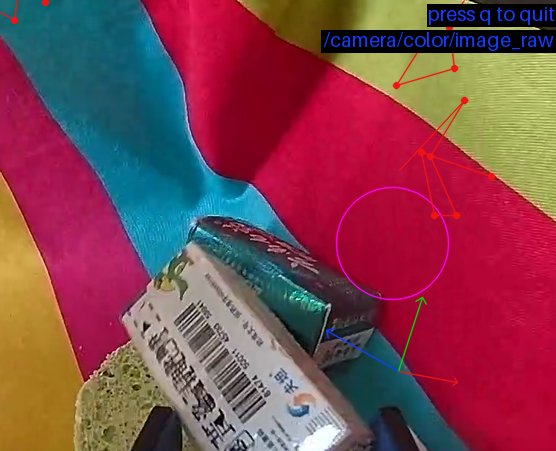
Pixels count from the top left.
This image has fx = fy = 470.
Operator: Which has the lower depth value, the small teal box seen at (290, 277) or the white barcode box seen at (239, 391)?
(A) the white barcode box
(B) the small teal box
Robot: (A) the white barcode box
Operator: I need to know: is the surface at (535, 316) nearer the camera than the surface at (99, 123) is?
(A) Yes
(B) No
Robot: (A) Yes
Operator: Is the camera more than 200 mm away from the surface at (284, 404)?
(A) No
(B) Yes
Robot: (A) No
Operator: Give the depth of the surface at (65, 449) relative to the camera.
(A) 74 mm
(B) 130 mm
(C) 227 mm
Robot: (B) 130 mm
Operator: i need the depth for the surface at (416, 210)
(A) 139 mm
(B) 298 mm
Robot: (A) 139 mm
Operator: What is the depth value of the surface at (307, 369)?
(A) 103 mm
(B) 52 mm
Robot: (A) 103 mm
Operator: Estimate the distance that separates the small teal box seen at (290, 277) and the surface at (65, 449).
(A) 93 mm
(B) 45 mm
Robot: (A) 93 mm
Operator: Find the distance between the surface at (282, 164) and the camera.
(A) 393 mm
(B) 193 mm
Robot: (B) 193 mm
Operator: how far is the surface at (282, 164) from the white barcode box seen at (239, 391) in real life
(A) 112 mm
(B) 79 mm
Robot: (A) 112 mm
